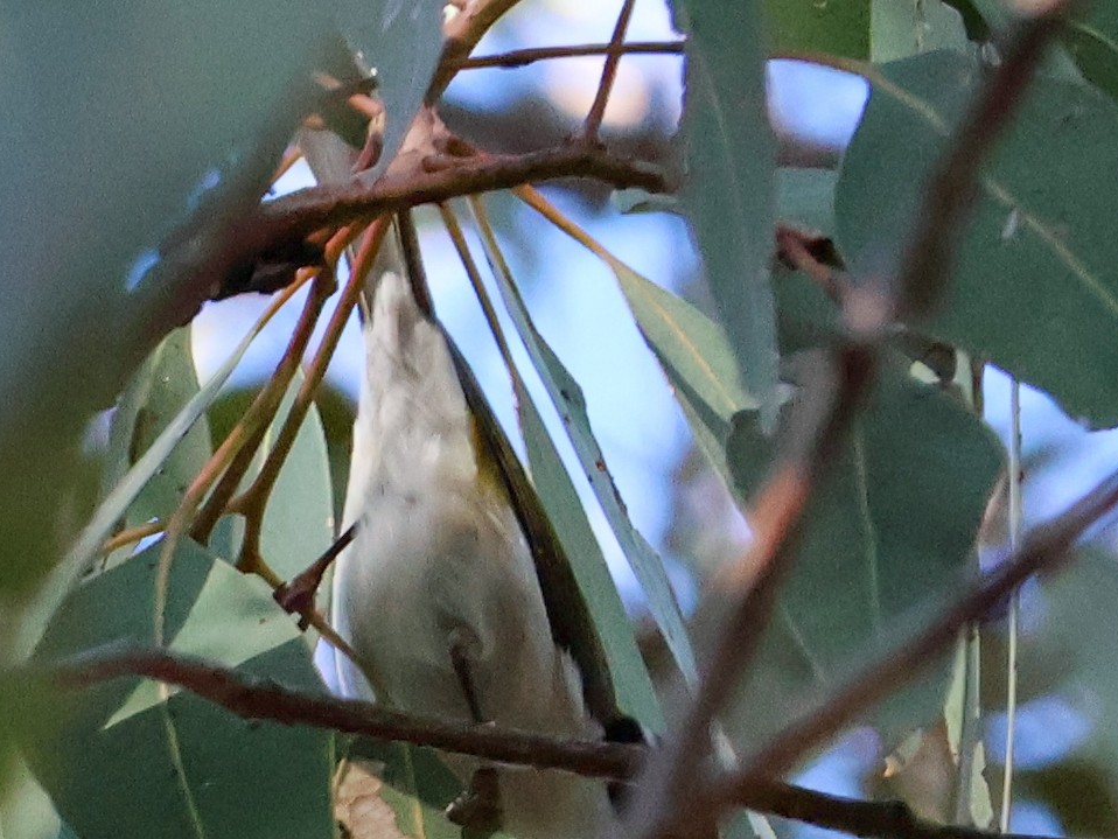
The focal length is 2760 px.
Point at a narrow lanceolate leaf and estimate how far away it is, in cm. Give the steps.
Location: (595, 470)
Opposite edges: (490, 239), (692, 672)
Size in pixels = sqrt((692 - 490)^2 + (672 - 239)^2) = 478 px
Physical size: about 6.6 cm
Depth = focal length * physical size / size in pixels = 2760 * 6.6 / 478 = 38.1 cm
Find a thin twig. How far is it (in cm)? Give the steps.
Location: (567, 53)
Opposite edges: (461, 63), (682, 43)
Size in pixels = sqrt((682 - 461)^2 + (63 - 43)^2) = 222 px
Physical size: about 3.1 cm
Depth = focal length * physical size / size in pixels = 2760 * 3.1 / 222 = 38.5 cm
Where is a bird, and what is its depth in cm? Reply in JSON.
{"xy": [472, 588], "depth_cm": 46.3}
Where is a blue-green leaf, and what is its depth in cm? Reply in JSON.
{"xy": [201, 777], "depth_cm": 36.0}
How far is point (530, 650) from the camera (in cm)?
47.3
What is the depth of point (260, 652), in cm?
37.0
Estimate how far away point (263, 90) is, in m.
0.23
